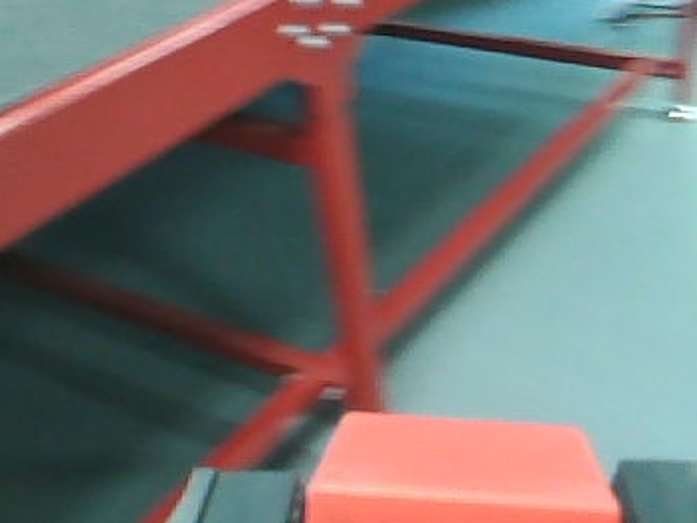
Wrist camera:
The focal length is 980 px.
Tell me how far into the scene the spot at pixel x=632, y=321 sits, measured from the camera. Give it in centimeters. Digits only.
171.6
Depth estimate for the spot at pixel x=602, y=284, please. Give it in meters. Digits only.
1.828
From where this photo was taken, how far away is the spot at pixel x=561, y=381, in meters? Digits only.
1.609
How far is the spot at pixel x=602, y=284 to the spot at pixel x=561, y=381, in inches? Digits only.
11.8
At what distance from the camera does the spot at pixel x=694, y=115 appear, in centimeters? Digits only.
236.0
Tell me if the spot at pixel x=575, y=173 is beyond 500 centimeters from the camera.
No
